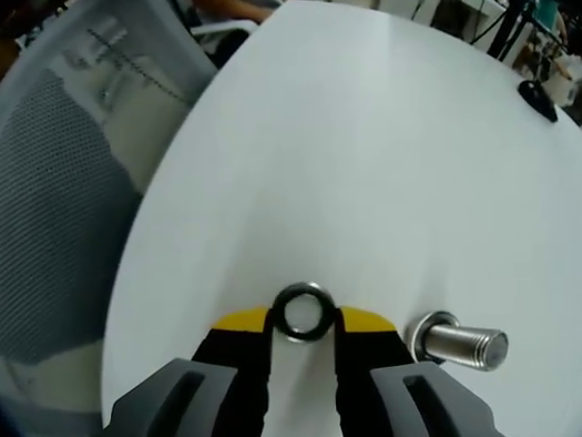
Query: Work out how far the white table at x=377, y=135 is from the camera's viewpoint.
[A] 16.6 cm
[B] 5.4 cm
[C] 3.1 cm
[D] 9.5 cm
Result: [A] 16.6 cm
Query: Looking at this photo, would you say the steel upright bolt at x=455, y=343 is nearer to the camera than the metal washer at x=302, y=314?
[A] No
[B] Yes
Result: [B] Yes
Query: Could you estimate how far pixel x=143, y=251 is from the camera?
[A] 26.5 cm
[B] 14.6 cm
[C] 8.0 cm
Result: [B] 14.6 cm
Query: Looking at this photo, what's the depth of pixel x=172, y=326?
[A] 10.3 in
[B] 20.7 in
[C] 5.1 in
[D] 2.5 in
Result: [C] 5.1 in
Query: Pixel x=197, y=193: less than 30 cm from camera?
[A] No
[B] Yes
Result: [B] Yes
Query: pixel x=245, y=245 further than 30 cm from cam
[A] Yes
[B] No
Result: [B] No
